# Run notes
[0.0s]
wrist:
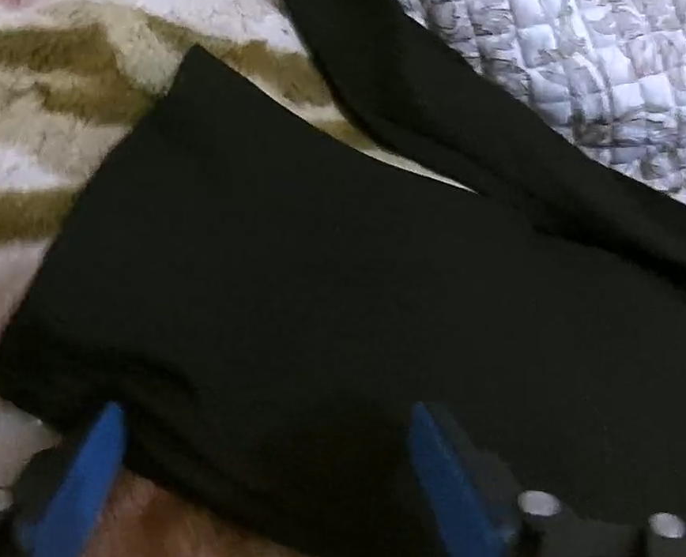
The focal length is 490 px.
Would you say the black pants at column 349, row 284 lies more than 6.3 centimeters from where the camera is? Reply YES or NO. YES.
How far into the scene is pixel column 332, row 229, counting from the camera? About 15.5 centimeters.
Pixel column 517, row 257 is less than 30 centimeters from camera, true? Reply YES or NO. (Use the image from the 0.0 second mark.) YES.
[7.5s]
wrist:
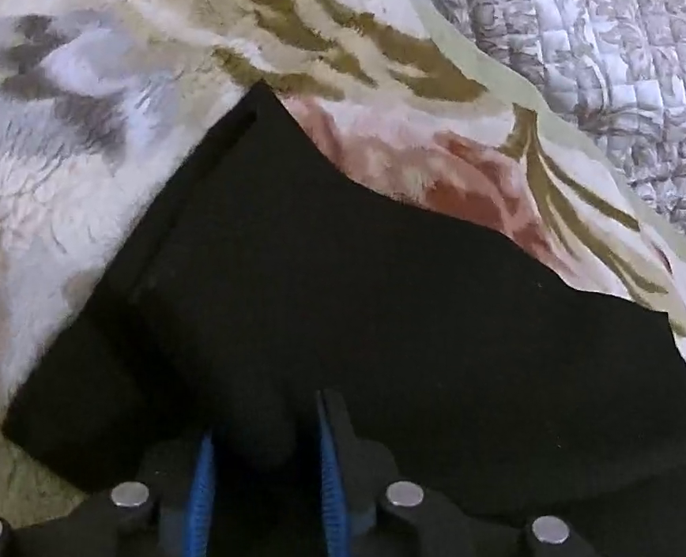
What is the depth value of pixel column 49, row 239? About 10.3 centimeters.
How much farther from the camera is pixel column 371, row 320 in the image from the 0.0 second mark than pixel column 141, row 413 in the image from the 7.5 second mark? 4.1 centimeters.
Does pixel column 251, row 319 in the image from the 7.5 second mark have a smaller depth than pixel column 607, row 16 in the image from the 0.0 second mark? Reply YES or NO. YES.
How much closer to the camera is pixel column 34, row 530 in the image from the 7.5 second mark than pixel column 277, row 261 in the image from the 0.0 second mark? 7.8 centimeters.
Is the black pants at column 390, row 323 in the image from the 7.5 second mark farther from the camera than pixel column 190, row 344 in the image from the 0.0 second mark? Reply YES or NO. YES.
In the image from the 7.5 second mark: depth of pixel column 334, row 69 About 24.0 centimeters.
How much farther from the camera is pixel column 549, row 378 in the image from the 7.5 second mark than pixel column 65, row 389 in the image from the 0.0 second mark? 10.4 centimeters.
